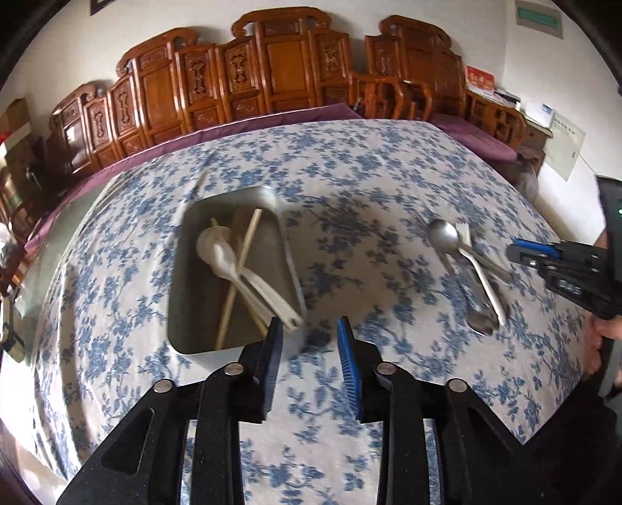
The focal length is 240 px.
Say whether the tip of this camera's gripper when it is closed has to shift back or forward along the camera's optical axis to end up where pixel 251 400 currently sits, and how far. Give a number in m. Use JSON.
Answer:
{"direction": "back", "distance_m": 0.062}

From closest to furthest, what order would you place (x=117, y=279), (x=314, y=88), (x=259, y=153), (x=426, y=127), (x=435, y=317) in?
(x=435, y=317) < (x=117, y=279) < (x=259, y=153) < (x=426, y=127) < (x=314, y=88)

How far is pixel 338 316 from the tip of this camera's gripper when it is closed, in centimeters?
10.8

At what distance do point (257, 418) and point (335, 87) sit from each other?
1379 millimetres

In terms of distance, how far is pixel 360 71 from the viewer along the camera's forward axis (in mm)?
982

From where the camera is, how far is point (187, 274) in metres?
0.24

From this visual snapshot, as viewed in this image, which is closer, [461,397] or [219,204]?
[461,397]

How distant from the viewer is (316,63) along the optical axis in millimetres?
913

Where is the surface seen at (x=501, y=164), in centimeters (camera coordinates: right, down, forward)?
(92.3, -48.3, 80.7)

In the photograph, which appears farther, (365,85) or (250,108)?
(250,108)

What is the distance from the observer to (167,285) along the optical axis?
0.27 meters

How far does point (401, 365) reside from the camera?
0.645 feet

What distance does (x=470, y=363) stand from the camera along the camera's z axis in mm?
187

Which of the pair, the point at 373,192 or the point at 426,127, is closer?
the point at 373,192

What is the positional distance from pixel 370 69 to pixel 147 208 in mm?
1300

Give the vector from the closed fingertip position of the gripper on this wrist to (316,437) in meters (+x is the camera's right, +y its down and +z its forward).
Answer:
(0.005, 0.109, 0.030)

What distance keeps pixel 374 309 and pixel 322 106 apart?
48.19 inches

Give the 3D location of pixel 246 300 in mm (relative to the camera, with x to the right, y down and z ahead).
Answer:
(-64, 36, 232)

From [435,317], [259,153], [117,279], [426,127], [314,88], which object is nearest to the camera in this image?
[435,317]

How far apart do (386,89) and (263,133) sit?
22.54 inches

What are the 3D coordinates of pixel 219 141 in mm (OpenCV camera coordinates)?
(-248, -336, 558)

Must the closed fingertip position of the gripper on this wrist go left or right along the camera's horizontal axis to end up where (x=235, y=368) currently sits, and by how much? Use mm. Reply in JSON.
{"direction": "left", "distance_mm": 27}

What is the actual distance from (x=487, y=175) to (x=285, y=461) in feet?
2.07

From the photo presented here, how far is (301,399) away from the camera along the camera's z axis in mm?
183

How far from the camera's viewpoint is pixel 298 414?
175mm

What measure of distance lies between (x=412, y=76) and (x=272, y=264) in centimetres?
145.5

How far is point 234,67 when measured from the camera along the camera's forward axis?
86.1 cm
